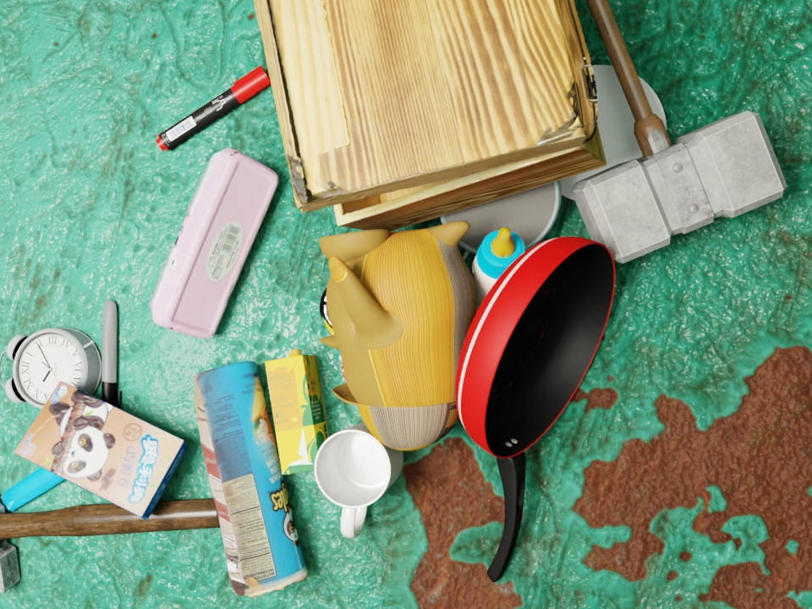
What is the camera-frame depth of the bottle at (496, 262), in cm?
73.0
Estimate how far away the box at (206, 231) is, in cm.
84.3
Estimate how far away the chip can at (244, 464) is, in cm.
80.5
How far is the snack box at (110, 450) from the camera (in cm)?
81.1
